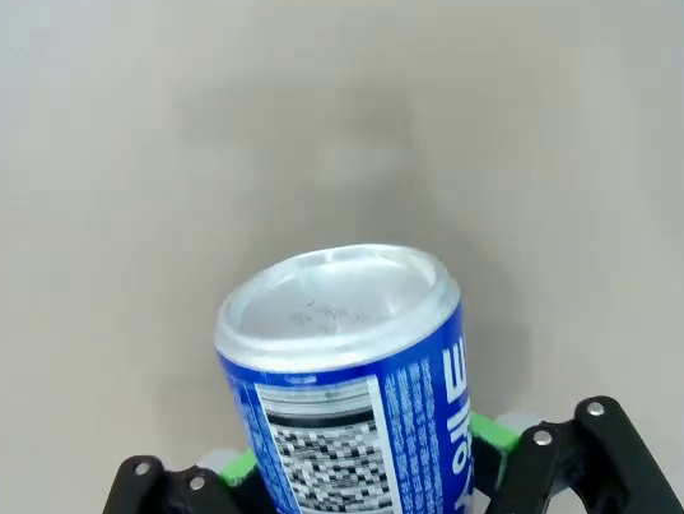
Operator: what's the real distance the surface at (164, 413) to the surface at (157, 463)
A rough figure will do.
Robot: They're about 7 centimeters apart.
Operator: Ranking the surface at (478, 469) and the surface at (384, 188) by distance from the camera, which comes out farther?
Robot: The surface at (384, 188) is farther.
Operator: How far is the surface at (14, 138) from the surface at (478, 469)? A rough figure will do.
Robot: I'd say 21 centimeters.
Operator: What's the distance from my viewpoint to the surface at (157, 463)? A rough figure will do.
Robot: Maybe 11 centimeters.
